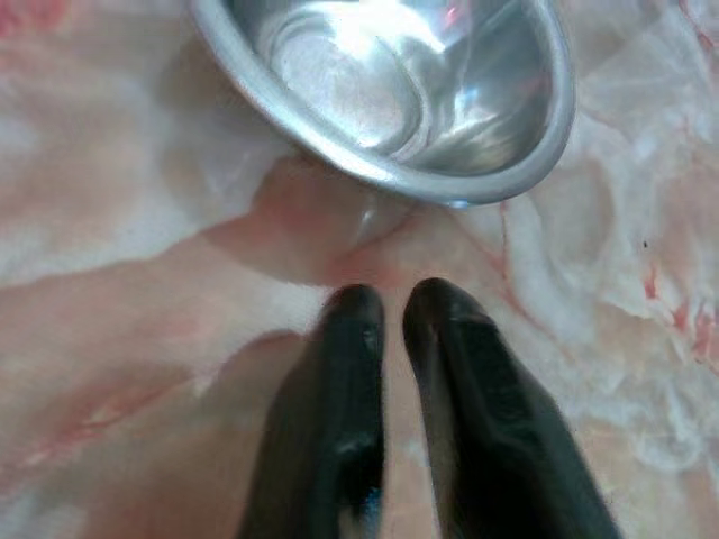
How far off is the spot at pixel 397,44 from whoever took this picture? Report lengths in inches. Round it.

6 inches

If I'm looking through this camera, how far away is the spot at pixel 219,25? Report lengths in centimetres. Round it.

9 centimetres

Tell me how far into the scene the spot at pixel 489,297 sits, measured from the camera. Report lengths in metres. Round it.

0.16 metres

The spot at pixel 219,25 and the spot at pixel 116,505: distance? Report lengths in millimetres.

101 millimetres

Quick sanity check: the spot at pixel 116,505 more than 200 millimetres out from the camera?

nope

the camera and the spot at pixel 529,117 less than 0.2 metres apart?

yep

